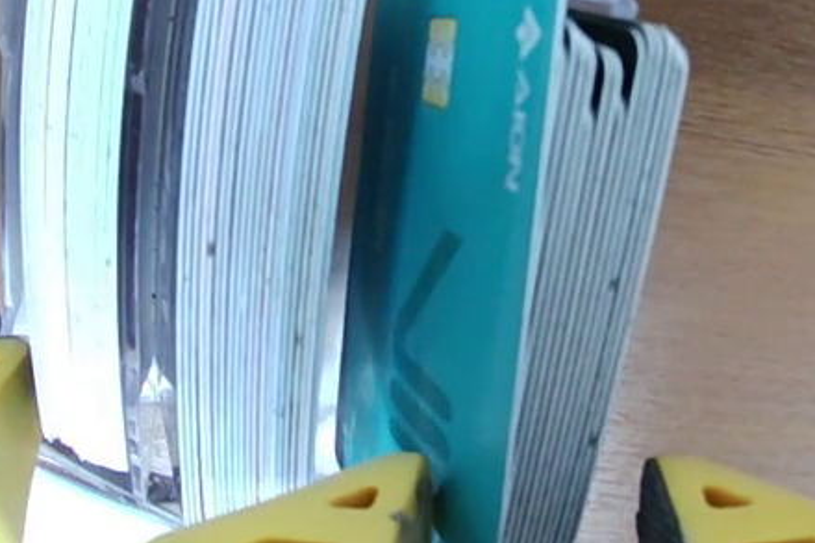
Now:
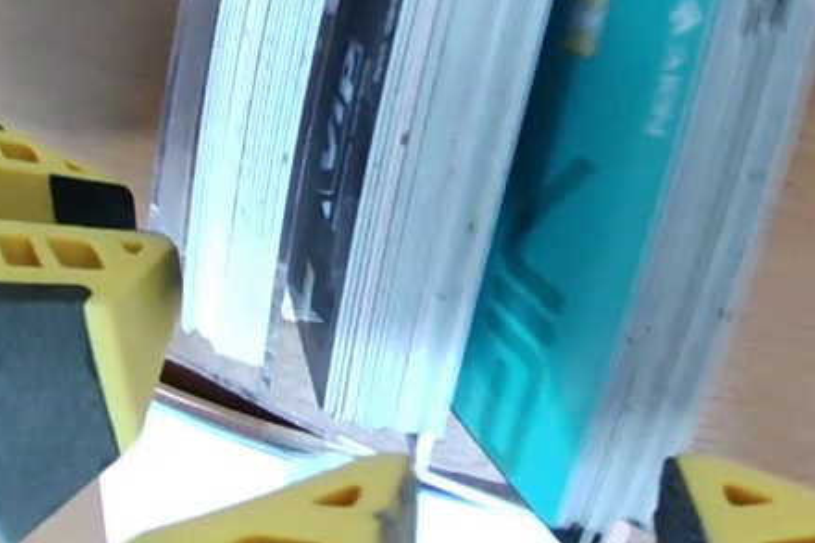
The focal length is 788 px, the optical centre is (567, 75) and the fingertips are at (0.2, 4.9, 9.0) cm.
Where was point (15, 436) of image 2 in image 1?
out of view
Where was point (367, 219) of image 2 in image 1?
[187, 338]
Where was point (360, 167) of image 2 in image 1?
[174, 279]
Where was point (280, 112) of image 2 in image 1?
[96, 211]
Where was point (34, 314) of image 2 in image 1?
out of view
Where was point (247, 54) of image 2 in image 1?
[54, 150]
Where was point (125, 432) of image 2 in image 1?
out of view
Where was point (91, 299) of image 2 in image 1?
out of view
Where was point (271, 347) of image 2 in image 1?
[136, 452]
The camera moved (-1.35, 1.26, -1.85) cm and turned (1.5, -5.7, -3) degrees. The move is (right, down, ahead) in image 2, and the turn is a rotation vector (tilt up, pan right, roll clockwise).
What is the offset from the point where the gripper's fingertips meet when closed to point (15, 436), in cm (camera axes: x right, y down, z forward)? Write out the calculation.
Same point in image 1: out of view, so can't triangulate
Depth by eye ~ 9.1 cm
Right of the camera ~ -9.0 cm
Down from the camera ~ 5.9 cm
From the fingertips = (right, down, depth) - fingertips = (-9.0, 5.9, 9.1) - (0.2, 4.9, 9.0) = (-9.2, 1.0, 0.1) cm
Would closing now pinch that exact spot? no
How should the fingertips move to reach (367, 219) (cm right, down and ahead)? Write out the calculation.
Same point in image 1: (187, 338)
Lens distortion: too large to triangulate
Depth by eye ~ 11.2 cm
Right of the camera = (x - centre x) * depth / focal length = (367 - 567) * 11.2 / 788 = -2.8 cm
Down from the camera = (y - centre y) * depth / focal length = (219 - 75) * 11.2 / 788 = 2.0 cm
From the fingertips = (right, down, depth) - fingertips = (-2.8, 2.0, 11.2) - (0.2, 4.9, 9.0) = (-3.0, -2.9, 2.2) cm
Would closing now pinch that exact spot? no
